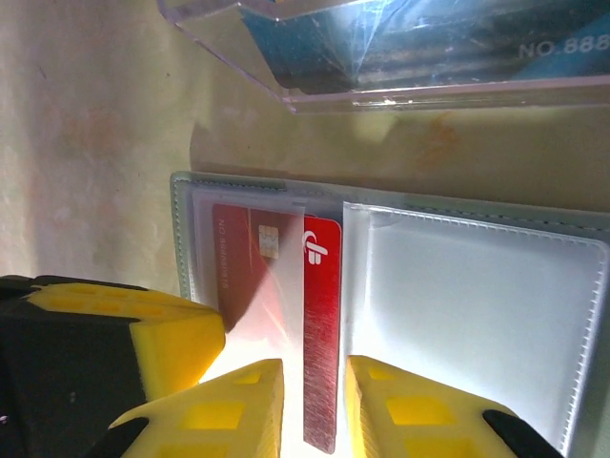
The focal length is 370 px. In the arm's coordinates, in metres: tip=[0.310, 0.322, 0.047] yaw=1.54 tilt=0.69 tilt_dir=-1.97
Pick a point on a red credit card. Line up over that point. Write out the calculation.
Red credit card: pixel (322, 334)
Spot straight below the gripper: (372, 329)
Offset right in the picture ≈ -0.017 m
Offset up in the picture ≈ -0.006 m
Picture right, in the arm's axes = (cos(yaw), sin(yaw)) = (cos(1.54), sin(1.54)) = (0.031, 1.000)
Picture up, in the arm's axes = (-sin(yaw), cos(yaw)) = (-1.000, 0.031)
Move = offset right × picture right + offset up × picture up = -0.017 × (0.031, 1.000) + (-0.006) × (-1.000, 0.031) = (0.005, -0.017) m
Target = tip + move = (0.310, 0.322) + (0.005, -0.017) = (0.315, 0.305) m
Length of the move = √(0.005² + (-0.017)²) = 0.018 m
Lined up before the move (within 0.02 m)? 0.018 < 0.02, so yes
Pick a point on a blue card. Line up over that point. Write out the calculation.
Blue card: pixel (410, 38)
Spot straight below the gripper: (372, 329)
Offset right in the picture ≈ 0.018 m
Offset up in the picture ≈ 0.077 m
Picture right, in the arm's axes = (cos(yaw), sin(yaw)) = (cos(1.54), sin(1.54)) = (0.031, 1.000)
Picture up, in the arm's axes = (-sin(yaw), cos(yaw)) = (-1.000, 0.031)
Move = offset right × picture right + offset up × picture up = 0.018 × (0.031, 1.000) + 0.077 × (-1.000, 0.031) = (-0.076, 0.020) m
Target = tip + move = (0.310, 0.322) + (-0.076, 0.020) = (0.234, 0.342) m
Length of the move = √((-0.076)² + 0.020²) = 0.079 m
Lined up before the move (within 0.02 m)? 0.079 ≥ 0.02, so no
